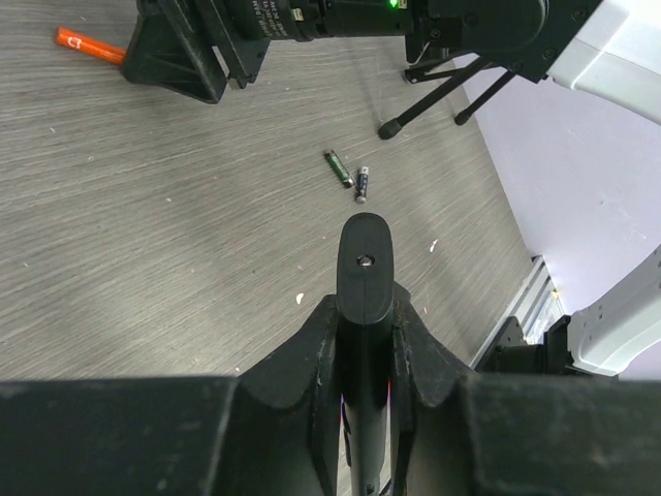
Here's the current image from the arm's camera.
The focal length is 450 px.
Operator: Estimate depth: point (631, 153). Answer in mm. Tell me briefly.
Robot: Point (631, 153) has a depth from the camera of 650 mm.
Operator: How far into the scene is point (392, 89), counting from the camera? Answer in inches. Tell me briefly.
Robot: The camera is separated from point (392, 89) by 22.7 in.
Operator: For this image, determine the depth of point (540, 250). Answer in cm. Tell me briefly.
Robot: From the viewpoint of this photo, point (540, 250) is 79.3 cm away.
